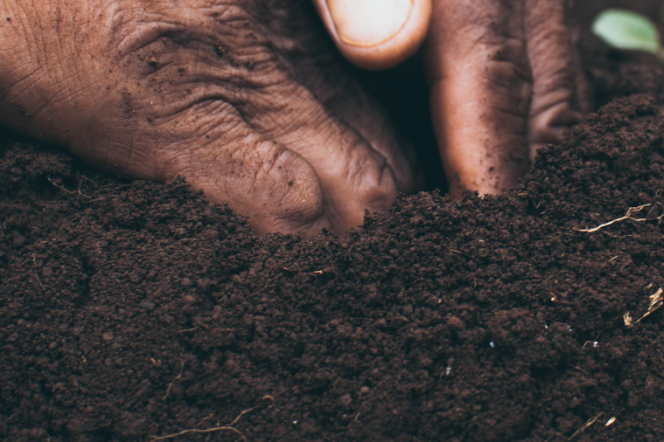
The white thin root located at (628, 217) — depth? About 19.6 cm.
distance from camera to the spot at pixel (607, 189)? About 19.9 cm.
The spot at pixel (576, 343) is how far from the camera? About 18.1 cm.
